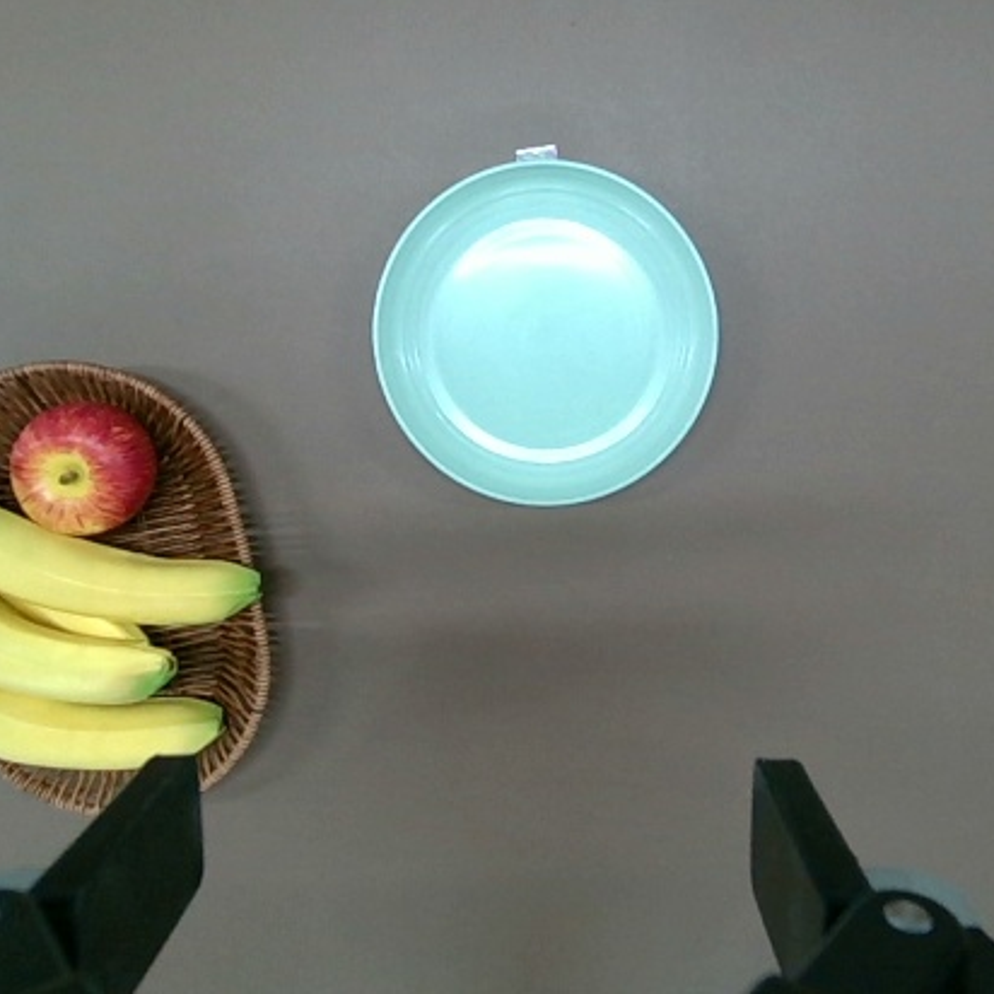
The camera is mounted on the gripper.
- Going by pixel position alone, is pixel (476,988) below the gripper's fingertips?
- Yes.
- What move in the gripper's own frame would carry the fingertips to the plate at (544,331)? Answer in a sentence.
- The fingertips need to go 1.3 cm right, 8.3 cm up and 39.4 cm forward.
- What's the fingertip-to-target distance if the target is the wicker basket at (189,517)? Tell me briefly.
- Roughly 44.3 cm.
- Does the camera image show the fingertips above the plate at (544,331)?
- No.
